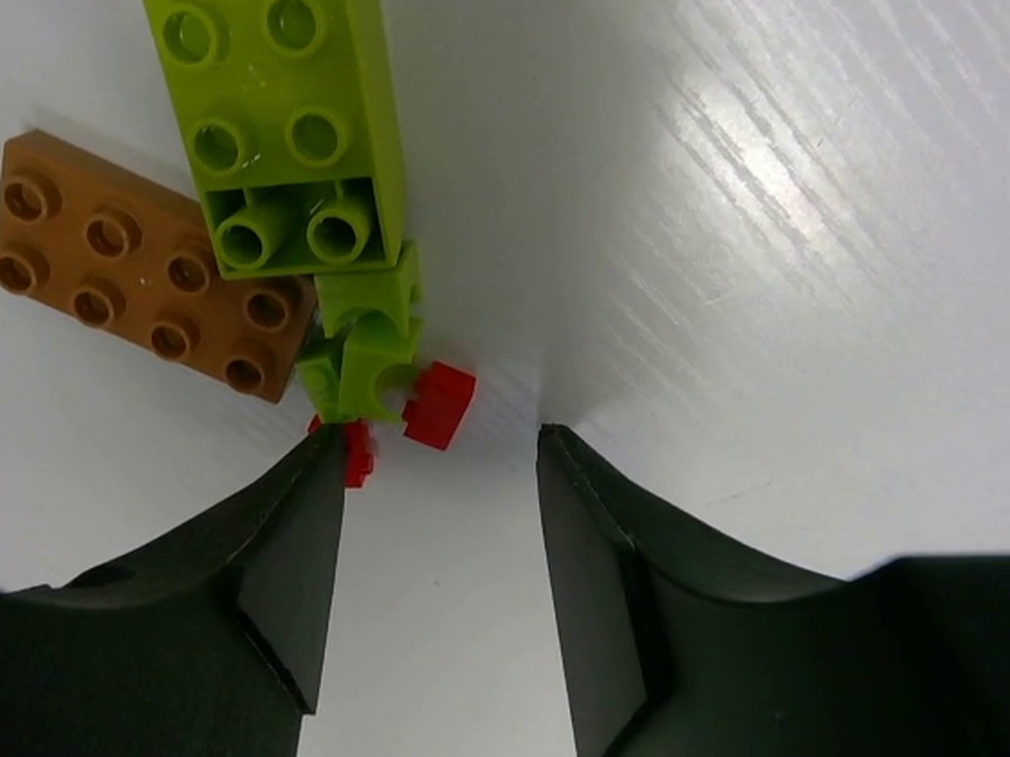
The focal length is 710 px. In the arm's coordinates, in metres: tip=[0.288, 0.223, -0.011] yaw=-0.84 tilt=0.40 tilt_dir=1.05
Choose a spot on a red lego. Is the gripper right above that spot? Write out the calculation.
Red lego: at (433, 415)
Where the gripper would land: (439, 436)
Gap right in the picture ≈ -0.002 m
Gap up in the picture ≈ 0.004 m
Picture right, in the arm's axes = (cos(yaw), sin(yaw)) = (cos(-0.84), sin(-0.84)) = (0.667, -0.745)
Picture up, in the arm's axes = (-sin(yaw), cos(yaw)) = (0.745, 0.667)
Move = gap right × picture right + gap up × picture up = -0.002 × (0.667, -0.745) + 0.004 × (0.745, 0.667) = (0.002, 0.004) m
New position = tip + move = (0.288, 0.223) + (0.002, 0.004) = (0.290, 0.227) m
Length of the move = √(0.002² + 0.004²) = 0.004 m
Lined up (within 0.02 m)? 0.004 < 0.02, so yes
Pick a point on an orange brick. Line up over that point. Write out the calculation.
Orange brick: at (101, 244)
Where the gripper would land: (439, 436)
Gap right in the picture ≈ -0.065 m
Gap up in the picture ≈ 0.040 m
Picture right, in the arm's axes = (cos(yaw), sin(yaw)) = (cos(-0.84), sin(-0.84)) = (0.667, -0.745)
Picture up, in the arm's axes = (-sin(yaw), cos(yaw)) = (0.745, 0.667)
Move = gap right × picture right + gap up × picture up = -0.065 × (0.667, -0.745) + 0.040 × (0.745, 0.667) = (-0.014, 0.075) m
New position = tip + move = (0.288, 0.223) + (-0.014, 0.075) = (0.274, 0.298) m
Length of the move = √((-0.014)² + 0.075²) = 0.076 m
Lined up to begin with (within 0.02 m)? 0.076 ≥ 0.02, so no
